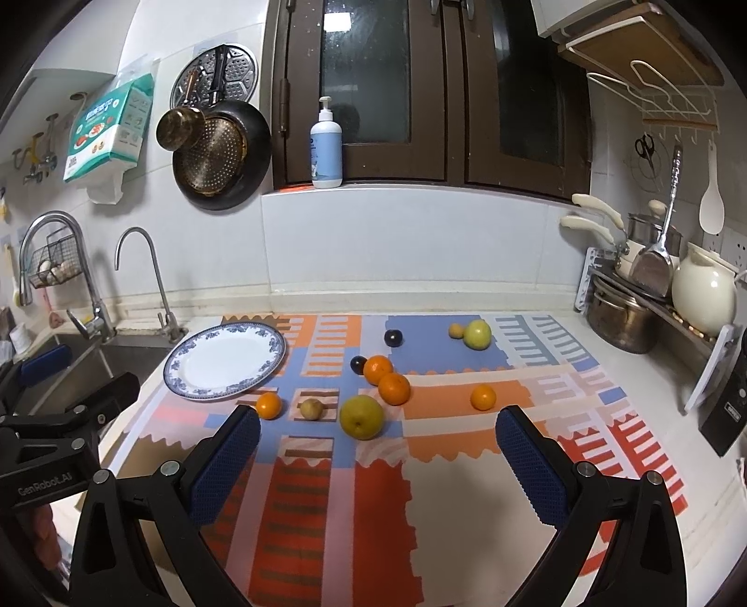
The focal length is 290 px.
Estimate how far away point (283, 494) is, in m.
0.235
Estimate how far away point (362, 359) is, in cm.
40.9
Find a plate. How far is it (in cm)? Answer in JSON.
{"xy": [221, 361], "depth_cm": 42.7}
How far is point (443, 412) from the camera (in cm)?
34.1
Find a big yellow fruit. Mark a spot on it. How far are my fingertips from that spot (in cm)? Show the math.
Where the fingertips would meet: pixel (380, 400), depth ≈ 12.9 cm
Big yellow fruit: pixel (362, 416), depth ≈ 29.0 cm
Forward = object depth - fingertip depth = 29.0 - 12.9 = 16.1 cm
Right of the fingertips ≈ -1.8 cm
Down from the fingertips ≈ 6.3 cm
Distance = √(forward² + right² + down²) = √(16.1² + (-1.8)² + 6.3²) = 17.4 cm
